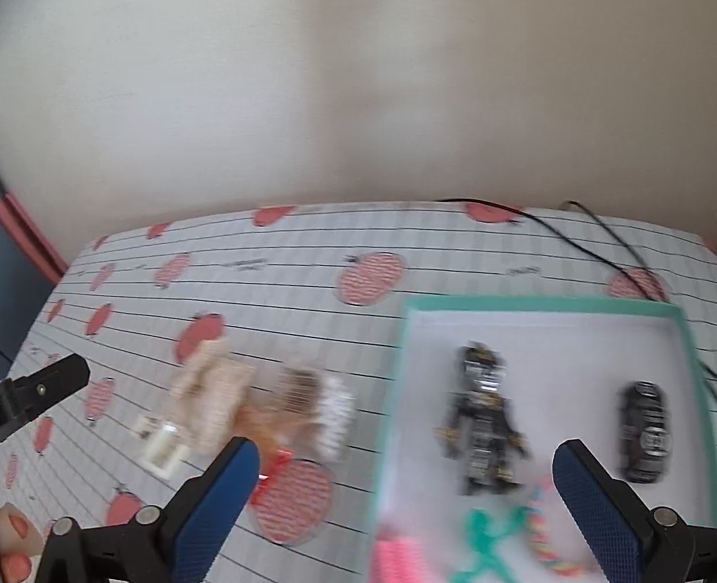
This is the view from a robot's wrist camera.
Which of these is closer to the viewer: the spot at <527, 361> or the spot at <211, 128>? The spot at <527, 361> sits closer.
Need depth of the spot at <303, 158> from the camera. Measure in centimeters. I'd say 48.9 cm.
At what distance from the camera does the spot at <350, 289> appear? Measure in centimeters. The camera is 34.8 cm from the spot at <350, 289>.
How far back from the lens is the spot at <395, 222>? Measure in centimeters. 39.7 cm.
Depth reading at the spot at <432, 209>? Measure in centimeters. The spot at <432, 209> sits about 39.7 cm away.
